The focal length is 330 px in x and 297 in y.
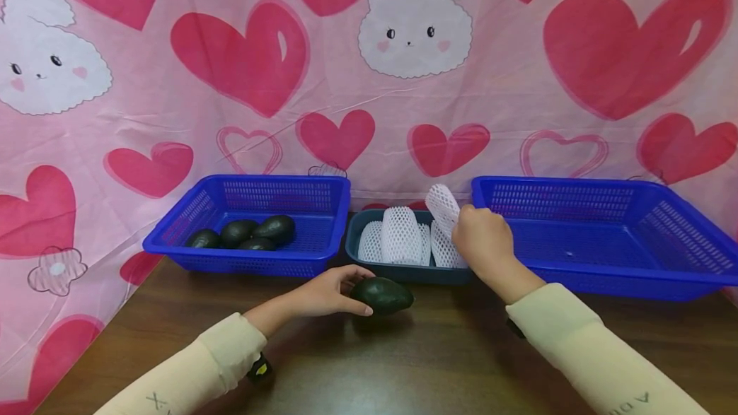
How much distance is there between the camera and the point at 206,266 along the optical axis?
0.588 m

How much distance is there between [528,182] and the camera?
69.0 cm

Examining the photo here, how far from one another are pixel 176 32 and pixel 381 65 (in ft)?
1.108

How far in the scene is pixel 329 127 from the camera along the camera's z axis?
63.3 cm

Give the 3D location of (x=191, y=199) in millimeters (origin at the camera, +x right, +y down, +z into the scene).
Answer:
(-371, -18, 656)

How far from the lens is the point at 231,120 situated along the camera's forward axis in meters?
0.649

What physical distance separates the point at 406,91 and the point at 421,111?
0.168 ft

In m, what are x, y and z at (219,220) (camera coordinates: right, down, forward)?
(-0.350, 0.034, 0.741)

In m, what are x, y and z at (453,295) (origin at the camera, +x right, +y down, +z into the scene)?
(0.140, 0.163, 0.574)

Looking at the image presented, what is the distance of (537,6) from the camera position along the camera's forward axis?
19.59 inches

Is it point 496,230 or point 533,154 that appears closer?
point 496,230

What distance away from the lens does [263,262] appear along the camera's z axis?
0.569m

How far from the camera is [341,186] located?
0.687 m

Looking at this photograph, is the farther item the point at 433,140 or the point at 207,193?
the point at 207,193

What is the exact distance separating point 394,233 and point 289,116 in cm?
32.3

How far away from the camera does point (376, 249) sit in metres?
0.611

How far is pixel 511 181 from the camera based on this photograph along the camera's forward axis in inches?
27.17

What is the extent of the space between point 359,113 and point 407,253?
30.0cm

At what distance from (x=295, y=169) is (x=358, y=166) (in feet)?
0.470

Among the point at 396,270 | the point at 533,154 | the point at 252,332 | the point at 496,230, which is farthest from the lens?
the point at 533,154

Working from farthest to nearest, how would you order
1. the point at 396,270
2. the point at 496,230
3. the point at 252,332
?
1. the point at 396,270
2. the point at 496,230
3. the point at 252,332

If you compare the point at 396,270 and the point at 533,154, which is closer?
the point at 396,270

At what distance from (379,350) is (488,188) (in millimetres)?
413
